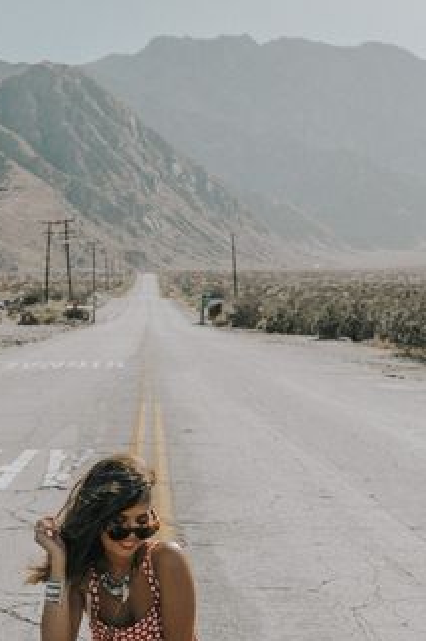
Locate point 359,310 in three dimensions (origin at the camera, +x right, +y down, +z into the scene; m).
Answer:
(5.92, -0.37, 46.52)

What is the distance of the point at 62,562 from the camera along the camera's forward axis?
3646mm

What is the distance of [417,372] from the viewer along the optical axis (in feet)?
89.9

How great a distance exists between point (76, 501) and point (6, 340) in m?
41.5

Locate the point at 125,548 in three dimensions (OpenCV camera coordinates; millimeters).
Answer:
(-284, 744, 3657)

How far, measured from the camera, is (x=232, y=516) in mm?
8861

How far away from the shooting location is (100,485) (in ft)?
11.9

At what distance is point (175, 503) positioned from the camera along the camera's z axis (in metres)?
9.41

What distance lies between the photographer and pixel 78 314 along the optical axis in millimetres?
68940

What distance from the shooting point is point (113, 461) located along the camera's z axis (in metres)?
3.69

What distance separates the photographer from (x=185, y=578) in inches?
146

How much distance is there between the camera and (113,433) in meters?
14.1

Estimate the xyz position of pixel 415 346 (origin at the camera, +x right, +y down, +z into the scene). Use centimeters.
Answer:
(628, 83, 3583)

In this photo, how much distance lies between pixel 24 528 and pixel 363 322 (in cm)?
3764
